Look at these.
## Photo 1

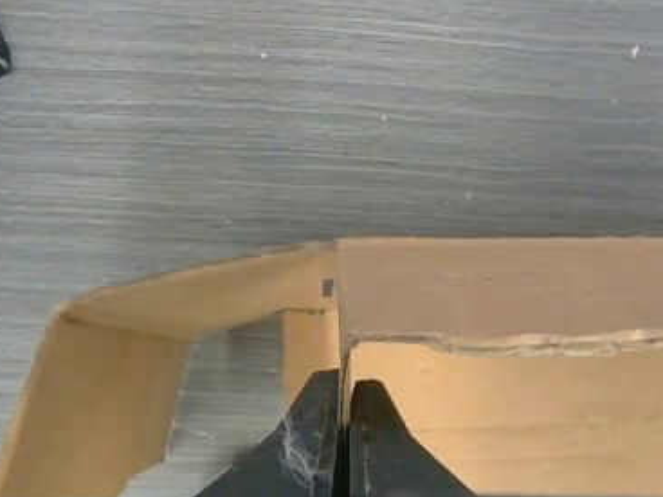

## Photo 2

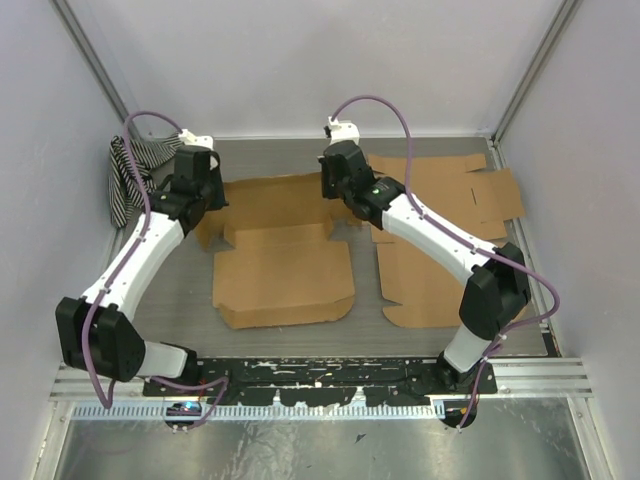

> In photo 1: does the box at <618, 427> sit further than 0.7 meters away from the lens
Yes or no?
no
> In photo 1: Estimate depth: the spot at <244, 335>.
roughly 0.336 meters
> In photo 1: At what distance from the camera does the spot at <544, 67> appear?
roughly 0.354 meters
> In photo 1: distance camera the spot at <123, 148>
roughly 0.344 meters
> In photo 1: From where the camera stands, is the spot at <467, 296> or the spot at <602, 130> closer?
the spot at <467, 296>
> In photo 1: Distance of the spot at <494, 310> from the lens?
roughly 0.135 meters
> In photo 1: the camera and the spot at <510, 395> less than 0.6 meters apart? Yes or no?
yes
